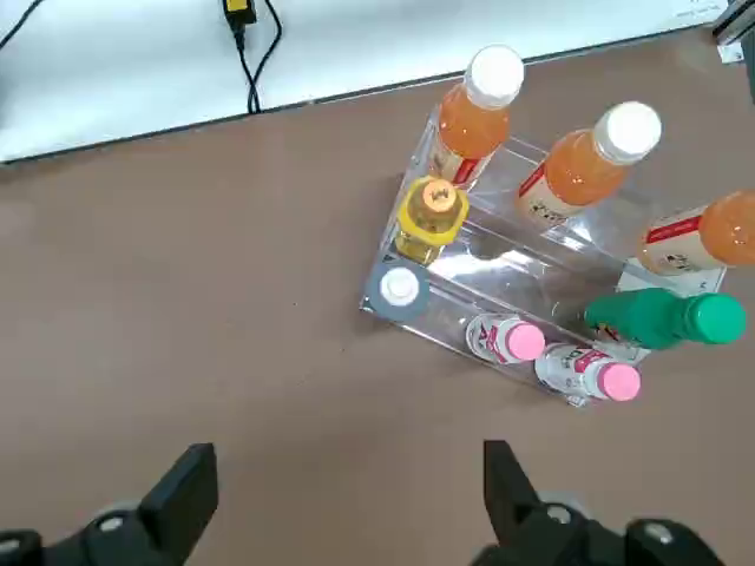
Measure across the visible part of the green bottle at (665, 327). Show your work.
True size ≈ 5.8 cm
Edges: (665, 290), (665, 348)
Size in the image = 348 - 290 = 58 px
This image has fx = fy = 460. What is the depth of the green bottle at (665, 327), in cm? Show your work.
Distance from the camera = focal length · true size / size in the image = 460 · 5.8 / 58 = 46.0 cm
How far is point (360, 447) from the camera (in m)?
0.672
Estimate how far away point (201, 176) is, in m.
0.709
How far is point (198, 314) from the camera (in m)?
0.691
